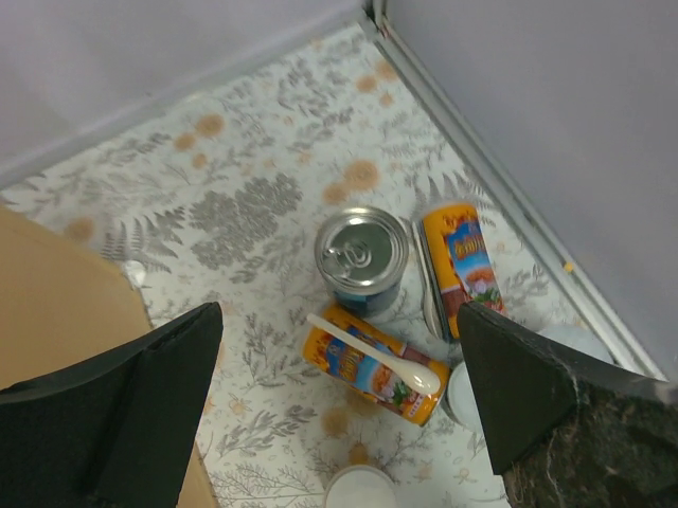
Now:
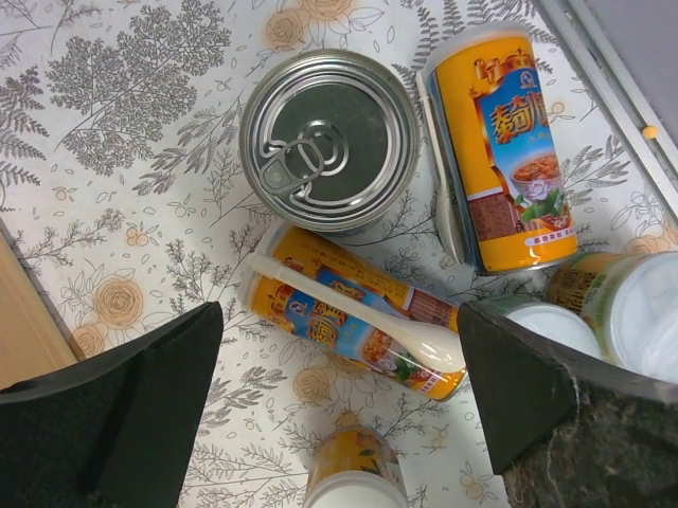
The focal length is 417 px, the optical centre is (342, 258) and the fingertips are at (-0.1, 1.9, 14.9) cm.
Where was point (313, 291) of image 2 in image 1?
[344, 338]
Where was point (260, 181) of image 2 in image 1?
[322, 267]
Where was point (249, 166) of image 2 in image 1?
[318, 259]
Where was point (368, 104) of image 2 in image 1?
[383, 233]
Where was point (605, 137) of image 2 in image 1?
[531, 265]
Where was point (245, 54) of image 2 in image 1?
[310, 205]
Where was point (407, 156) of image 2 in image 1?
[402, 259]
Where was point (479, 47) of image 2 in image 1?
[445, 209]
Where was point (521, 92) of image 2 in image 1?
[469, 234]
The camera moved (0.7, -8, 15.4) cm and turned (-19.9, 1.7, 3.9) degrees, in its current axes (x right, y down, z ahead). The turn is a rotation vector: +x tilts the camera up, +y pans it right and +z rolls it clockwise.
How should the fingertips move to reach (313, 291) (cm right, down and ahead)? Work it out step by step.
Same point in image 1: (344, 338)
Lens distortion: small
With the camera's turn undone = (344, 338) rotated by (19.9, -1.7, -3.9) degrees = (332, 192)
Parallax in y = 192 − 291 = -99 px
Pixels from centre = 192 − 258 = -66 px
Depth = (focal length × move down − pixels from centre × move ahead) / parallax = (417 × (-8) − (-66) × 15.4) / (-99) = (-3336 − (-1016.4)) / (-99) = -2319.6 / (-99) = 23.4 cm
Right of the camera = (x − centre x) × depth / focal length = (313 − 342) × 23.4 / 417 = -1.6 cm
Down from the camera = (y − centre y) × depth / focal length = (291 − 258) × 23.4 / 417 = 1.9 cm
Offset = (right, down, depth) − fingertips = (-1.6, 1.9, 23.4) − (-0.1, 1.9, 14.9) = (-1.5, 0.0, 8.5) cm
Is that point where the fingertips would close? no
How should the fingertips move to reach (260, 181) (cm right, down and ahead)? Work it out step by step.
Same point in image 1: (322, 267)
Lens distortion: small
With the camera's turn undone = (322, 267) rotated by (19.9, -1.7, -3.9) degrees = (304, 119)
Parallax in y = 119 − 181 = -62 px
Pixels from centre = 119 − 258 = -139 px
Depth = (focal length × move down − pixels from centre × move ahead) / parallax = (417 × (-8) − (-139) × 15.4) / (-62) = (-3336 − (-2140.6)) / (-62) = -1195.4 / (-62) = 19.3 cm
Right of the camera = (x − centre x) × depth / focal length = (260 − 342) × 19.3 / 417 = -3.8 cm
Down from the camera = (y − centre y) × depth / focal length = (181 − 258) × 19.3 / 417 = -3.6 cm
Offset = (right, down, depth) − fingertips = (-3.8, -3.6, 19.3) − (-0.1, 1.9, 14.9) = (-3.7, -5.5, 4.4) cm
Is that point where the fingertips would close? no
